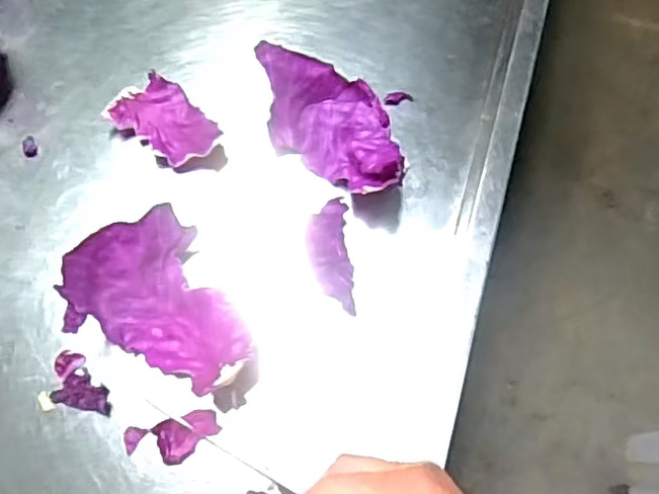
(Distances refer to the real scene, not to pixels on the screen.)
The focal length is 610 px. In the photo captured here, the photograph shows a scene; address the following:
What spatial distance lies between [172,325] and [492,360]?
3.119 ft

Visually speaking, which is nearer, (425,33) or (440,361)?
(440,361)

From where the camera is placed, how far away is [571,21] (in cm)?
161.6

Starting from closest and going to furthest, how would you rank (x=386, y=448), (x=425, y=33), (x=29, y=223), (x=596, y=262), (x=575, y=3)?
(x=386, y=448) → (x=29, y=223) → (x=425, y=33) → (x=596, y=262) → (x=575, y=3)

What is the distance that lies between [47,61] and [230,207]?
0.225 metres

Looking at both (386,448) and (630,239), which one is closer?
(386,448)

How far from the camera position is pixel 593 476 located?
1.170 metres

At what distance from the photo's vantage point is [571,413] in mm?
1228

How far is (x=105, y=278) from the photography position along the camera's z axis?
17.72 inches

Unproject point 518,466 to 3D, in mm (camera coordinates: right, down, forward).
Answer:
(373, 432, 1195)

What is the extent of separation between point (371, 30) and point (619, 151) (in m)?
1.067

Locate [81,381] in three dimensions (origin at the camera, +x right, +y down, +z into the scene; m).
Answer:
(-0.184, 0.100, 0.450)

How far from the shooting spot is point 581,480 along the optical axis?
117.0cm

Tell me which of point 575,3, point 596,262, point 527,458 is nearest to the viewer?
point 527,458

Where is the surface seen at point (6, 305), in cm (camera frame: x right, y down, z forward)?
(-25.2, 4.5, 47.3)

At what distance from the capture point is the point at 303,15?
567 mm

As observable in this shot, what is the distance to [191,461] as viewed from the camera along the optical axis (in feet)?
1.424

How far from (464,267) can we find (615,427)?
0.954 metres

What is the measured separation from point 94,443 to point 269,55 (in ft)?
1.060

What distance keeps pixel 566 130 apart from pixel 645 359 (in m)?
0.565

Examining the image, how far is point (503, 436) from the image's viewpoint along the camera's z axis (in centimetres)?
121.8

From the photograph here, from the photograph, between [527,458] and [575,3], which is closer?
[527,458]

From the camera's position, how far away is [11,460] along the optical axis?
0.435 metres
